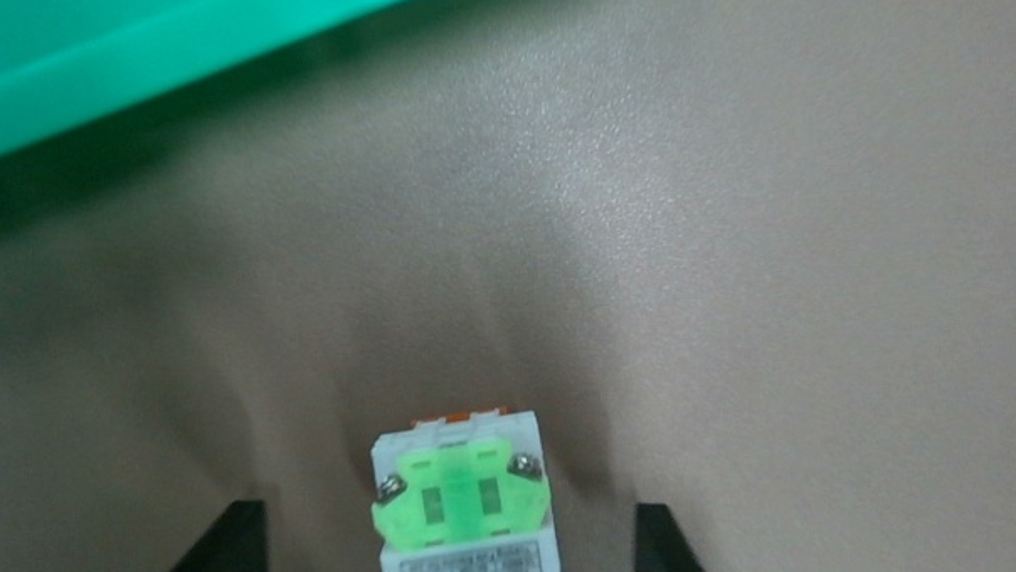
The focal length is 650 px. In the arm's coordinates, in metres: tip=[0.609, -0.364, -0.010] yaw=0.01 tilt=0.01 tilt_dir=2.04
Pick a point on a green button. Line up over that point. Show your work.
Green button: pixel (460, 527)
Where the gripper would land: (452, 519)
Gap right in the picture ~ 0.004 m
Gap up in the picture ~ 0.014 m
Picture right, in the arm's axes = (cos(yaw), sin(yaw)) = (cos(0.01), sin(0.01)) = (1.000, 0.010)
Picture up, in the arm's axes = (-sin(yaw), cos(yaw)) = (-0.010, 1.000)
Move = gap right * picture right + gap up * picture up = 0.004 * (1.000, 0.010) + 0.014 * (-0.010, 1.000) = (0.004, 0.014) m
New position = tip + move = (0.609, -0.364) + (0.004, 0.014) = (0.613, -0.350) m
Distance to move = sqrt(0.004**2 + 0.014**2) = 0.015 m
Lined up to begin with (within 0.02 m)? 0.015 < 0.02, so yes
